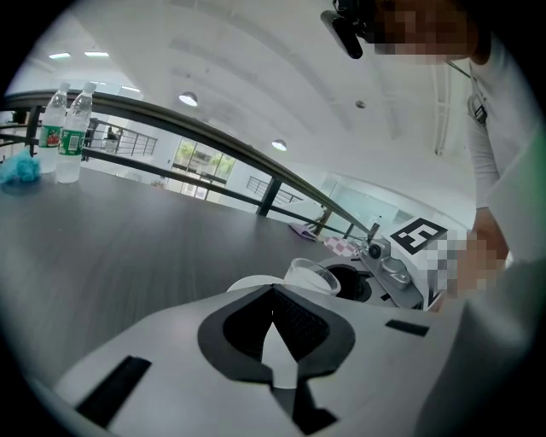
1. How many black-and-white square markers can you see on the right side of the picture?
Just one
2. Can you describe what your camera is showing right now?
You are looking past your gripper along a grey tabletop with plastic bottles, a crumpled blue item and a clear cup on it, while a person in white stands at the right in a bright indoor space with railings.
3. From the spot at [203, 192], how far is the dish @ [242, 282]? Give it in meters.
Roughly 8.379 metres.
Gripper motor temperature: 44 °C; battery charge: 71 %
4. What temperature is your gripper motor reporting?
My gripper motor is reporting 44 °C.
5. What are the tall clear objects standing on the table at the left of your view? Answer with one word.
Bottles
